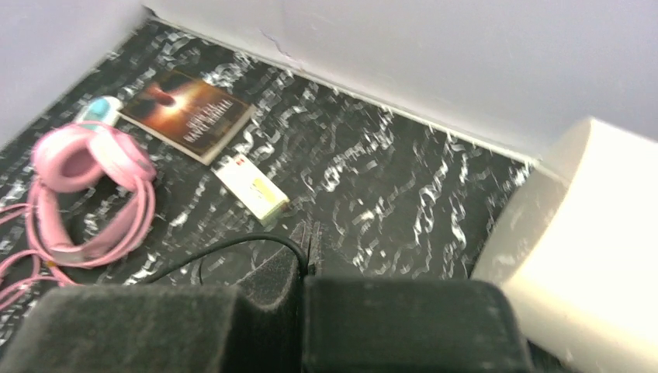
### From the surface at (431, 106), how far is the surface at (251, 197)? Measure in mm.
Around 355 millimetres.

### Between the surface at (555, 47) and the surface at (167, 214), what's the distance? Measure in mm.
approx 609 millimetres

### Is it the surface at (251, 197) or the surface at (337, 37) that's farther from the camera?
The farther one is the surface at (337, 37).

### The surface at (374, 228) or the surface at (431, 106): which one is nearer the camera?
That's the surface at (374, 228).

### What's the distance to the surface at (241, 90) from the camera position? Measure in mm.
Roughly 656 millimetres.

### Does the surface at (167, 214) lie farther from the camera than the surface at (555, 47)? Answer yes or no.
Yes.

